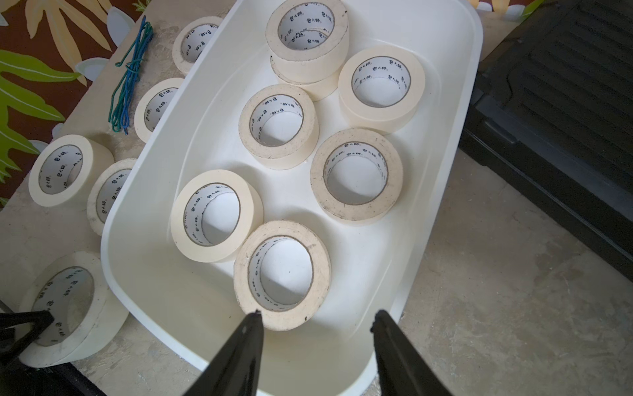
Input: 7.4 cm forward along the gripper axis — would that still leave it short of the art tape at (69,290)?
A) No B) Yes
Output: B
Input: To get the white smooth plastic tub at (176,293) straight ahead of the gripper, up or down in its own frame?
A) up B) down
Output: B
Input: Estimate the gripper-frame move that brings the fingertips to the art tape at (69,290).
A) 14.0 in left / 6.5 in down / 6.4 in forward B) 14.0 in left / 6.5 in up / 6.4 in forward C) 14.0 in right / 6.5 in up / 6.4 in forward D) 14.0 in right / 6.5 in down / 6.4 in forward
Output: A
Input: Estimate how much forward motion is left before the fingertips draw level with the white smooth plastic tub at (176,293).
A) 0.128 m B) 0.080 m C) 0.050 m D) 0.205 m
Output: A
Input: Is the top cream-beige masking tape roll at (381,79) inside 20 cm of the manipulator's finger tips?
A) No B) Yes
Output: A
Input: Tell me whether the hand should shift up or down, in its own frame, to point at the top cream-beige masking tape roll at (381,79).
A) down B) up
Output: B
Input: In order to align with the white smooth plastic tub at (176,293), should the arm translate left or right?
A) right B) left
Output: B
